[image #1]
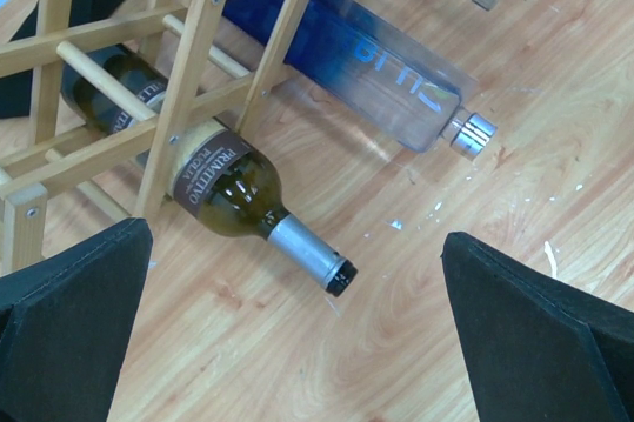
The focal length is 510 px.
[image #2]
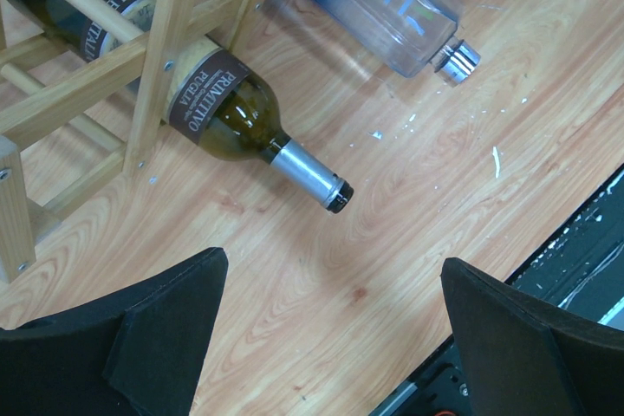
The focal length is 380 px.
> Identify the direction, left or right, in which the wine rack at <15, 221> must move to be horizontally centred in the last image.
Right
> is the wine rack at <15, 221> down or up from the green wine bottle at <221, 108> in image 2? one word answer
Down
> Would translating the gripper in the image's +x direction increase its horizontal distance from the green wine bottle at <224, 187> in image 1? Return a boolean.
True
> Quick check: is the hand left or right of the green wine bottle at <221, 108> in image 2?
Right
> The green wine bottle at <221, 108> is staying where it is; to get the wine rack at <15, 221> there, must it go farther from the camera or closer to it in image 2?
Farther
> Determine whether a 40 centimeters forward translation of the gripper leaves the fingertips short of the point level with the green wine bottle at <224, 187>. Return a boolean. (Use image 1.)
False
